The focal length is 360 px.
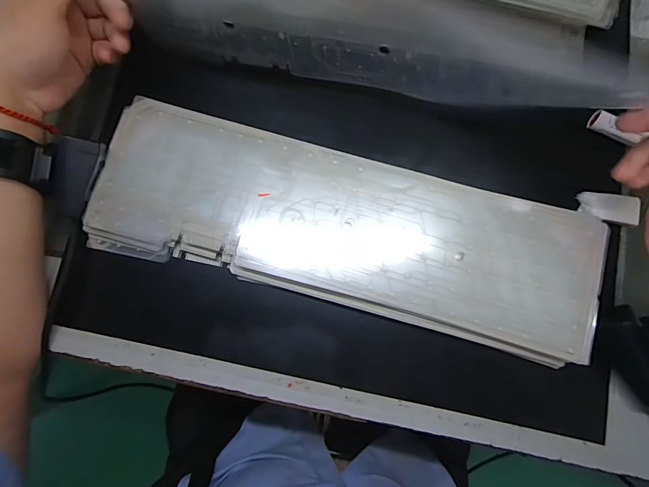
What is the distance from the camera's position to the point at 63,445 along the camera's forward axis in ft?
1.586

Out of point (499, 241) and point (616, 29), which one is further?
point (616, 29)

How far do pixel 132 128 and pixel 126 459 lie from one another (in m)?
0.493

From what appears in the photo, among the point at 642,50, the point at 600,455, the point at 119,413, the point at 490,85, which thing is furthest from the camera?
the point at 119,413

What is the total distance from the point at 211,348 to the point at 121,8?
0.285 m

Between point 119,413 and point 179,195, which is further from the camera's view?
point 119,413

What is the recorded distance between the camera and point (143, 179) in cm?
31.9

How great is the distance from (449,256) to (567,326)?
0.102m

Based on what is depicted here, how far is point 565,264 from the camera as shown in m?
0.289

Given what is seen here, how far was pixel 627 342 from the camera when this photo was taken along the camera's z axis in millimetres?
279

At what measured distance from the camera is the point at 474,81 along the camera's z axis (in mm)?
258

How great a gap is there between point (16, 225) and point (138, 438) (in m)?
0.411

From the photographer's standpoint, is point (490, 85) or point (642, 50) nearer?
point (490, 85)

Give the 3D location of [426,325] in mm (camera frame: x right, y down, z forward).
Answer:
(83, 66, 292)

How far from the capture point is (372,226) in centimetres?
29.7

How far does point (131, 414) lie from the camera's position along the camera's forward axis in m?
0.549

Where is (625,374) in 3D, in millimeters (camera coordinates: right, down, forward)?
(237, 103, 285)

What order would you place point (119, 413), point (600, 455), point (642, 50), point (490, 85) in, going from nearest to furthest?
point (490, 85)
point (600, 455)
point (642, 50)
point (119, 413)

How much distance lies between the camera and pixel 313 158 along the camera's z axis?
0.312 meters

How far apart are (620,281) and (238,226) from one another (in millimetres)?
323

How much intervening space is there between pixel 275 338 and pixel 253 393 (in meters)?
0.048

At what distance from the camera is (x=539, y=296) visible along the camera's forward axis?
0.937 feet

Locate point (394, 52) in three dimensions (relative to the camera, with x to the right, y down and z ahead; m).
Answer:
(0.053, -0.144, 0.273)
